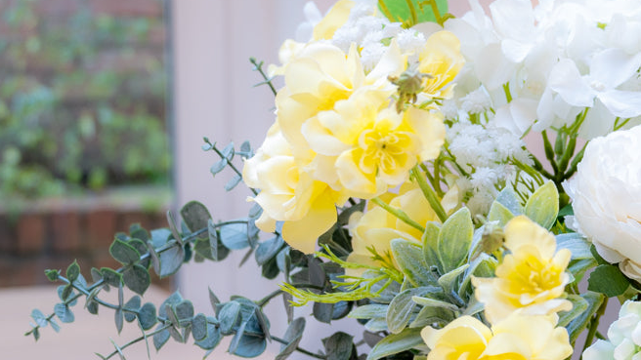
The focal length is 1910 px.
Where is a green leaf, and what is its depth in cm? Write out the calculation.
Position in the image: (417, 1)
Endpoints: (383, 1), (447, 3)
Apparent span = sqrt((447 - 383)^2 + (3 - 1)^2) = 64 px
Actual span ≈ 4.4 cm
Distance = focal length * actual span / apparent span = 1910 * 4.4 / 64 = 131.3 cm
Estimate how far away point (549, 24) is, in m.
1.25
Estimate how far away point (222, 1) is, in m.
4.57
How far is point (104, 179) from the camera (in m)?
4.81
